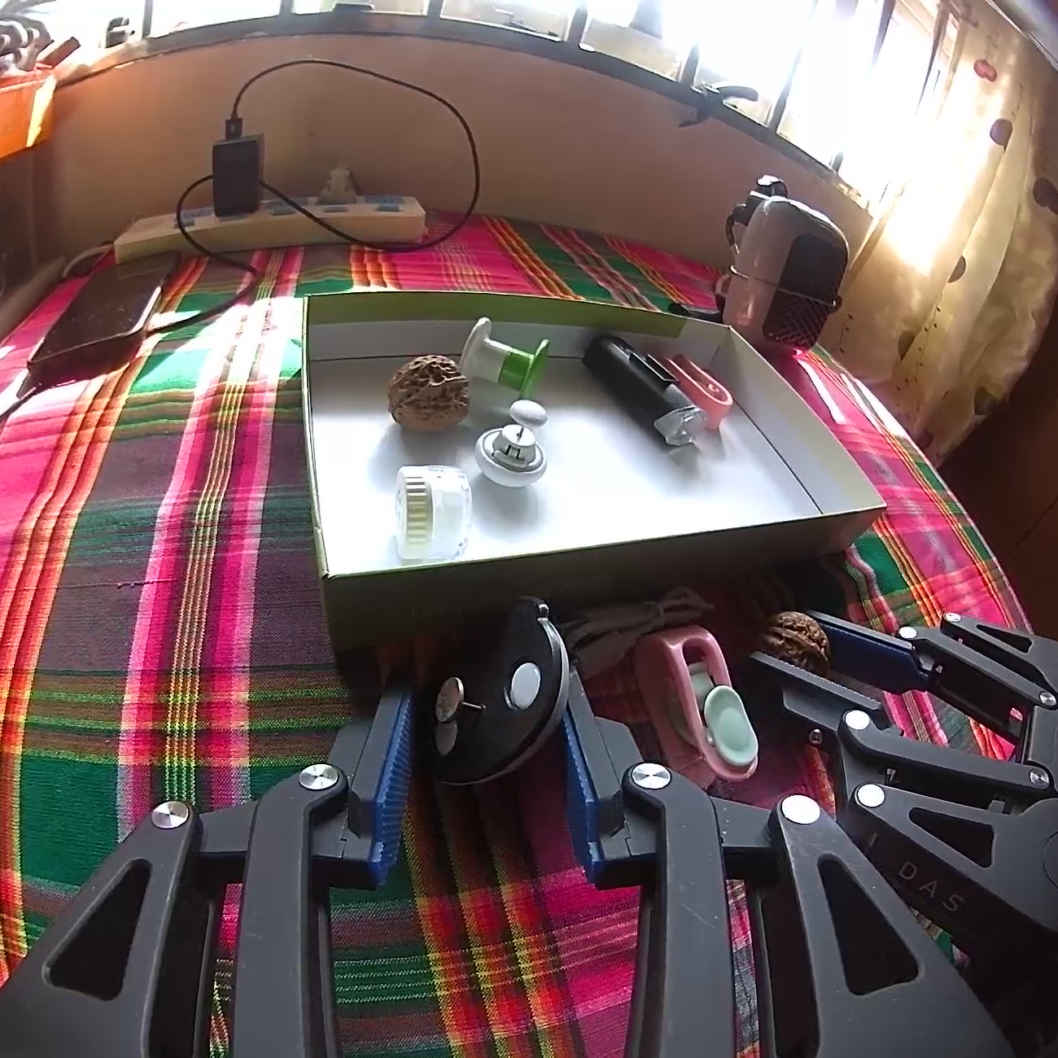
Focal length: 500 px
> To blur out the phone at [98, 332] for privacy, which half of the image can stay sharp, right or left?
Right.
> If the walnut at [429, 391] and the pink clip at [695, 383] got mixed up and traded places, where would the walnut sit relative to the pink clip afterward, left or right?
Right.
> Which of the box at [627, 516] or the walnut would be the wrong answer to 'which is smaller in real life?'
The box.
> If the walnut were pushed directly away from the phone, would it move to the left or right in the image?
Right.
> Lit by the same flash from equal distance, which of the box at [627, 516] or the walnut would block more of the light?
The box.
